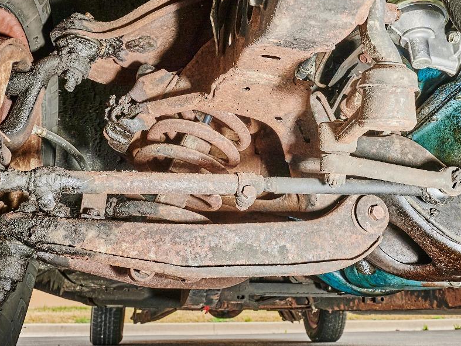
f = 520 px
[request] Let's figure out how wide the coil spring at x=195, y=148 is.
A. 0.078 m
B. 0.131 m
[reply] B
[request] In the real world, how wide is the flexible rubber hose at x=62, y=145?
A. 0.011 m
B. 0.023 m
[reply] A
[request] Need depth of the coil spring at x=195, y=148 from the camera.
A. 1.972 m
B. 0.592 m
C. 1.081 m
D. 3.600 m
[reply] B
